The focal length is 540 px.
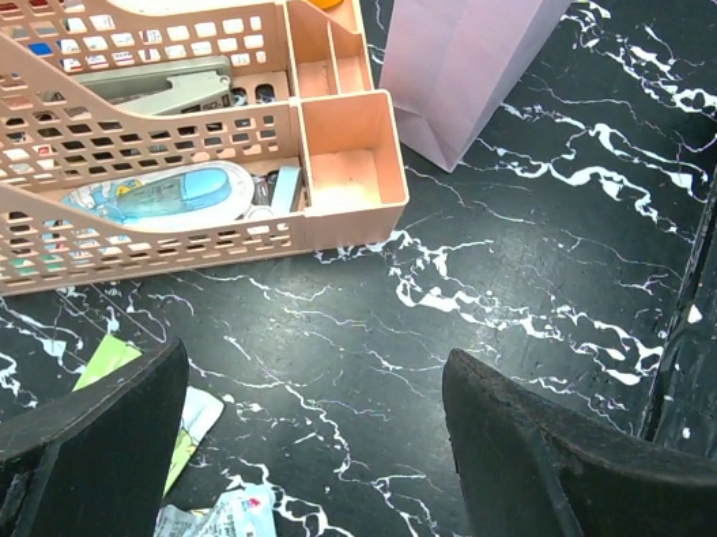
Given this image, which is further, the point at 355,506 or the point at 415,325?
the point at 415,325

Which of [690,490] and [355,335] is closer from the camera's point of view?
[690,490]

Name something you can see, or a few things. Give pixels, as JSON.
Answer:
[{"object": "green packet", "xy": [109, 362]}]

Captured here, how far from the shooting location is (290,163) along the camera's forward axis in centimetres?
43.9

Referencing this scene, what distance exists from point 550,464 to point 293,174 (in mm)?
359

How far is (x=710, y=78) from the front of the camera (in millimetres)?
497

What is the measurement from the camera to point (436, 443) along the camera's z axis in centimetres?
40.6

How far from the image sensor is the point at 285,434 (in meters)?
0.398

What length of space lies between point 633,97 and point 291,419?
401 mm

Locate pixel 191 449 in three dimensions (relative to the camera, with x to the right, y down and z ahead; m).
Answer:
(-0.124, 0.134, 0.381)

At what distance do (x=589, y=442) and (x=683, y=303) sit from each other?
0.429m

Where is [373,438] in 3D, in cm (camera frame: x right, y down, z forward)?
(1.1, 12.9, 40.3)

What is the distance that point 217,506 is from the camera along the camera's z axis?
36.1cm

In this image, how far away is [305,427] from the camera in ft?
1.313

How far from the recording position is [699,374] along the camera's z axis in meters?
0.436

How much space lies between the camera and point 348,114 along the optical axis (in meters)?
0.390

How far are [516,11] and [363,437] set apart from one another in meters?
0.295
